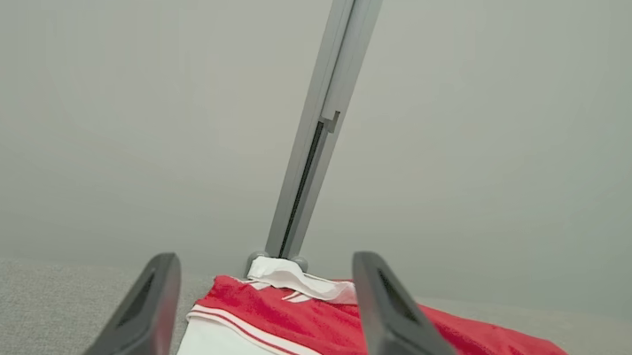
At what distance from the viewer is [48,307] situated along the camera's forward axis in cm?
29.2

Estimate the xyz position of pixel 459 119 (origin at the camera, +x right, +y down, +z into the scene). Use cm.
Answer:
(24.1, -9.4, 77.9)

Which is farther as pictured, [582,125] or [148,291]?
[582,125]

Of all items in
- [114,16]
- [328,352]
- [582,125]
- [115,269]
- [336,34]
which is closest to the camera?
[328,352]

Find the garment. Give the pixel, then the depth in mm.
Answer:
(310, 338), 318 mm

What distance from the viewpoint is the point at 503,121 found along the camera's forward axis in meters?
0.804

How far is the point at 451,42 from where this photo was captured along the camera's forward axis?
72.6 centimetres

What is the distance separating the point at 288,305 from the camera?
0.362m

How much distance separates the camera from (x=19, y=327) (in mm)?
263

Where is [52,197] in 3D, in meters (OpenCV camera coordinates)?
(-0.397, 0.029, 0.625)

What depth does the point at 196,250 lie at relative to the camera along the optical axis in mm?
727

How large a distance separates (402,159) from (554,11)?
0.328m

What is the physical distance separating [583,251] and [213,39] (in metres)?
0.886

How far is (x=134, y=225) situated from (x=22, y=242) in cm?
17.3

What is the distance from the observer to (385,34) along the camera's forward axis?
691 mm

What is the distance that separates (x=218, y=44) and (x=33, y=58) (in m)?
0.244

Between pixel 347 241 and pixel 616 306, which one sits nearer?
pixel 347 241

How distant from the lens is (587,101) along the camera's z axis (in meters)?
0.839
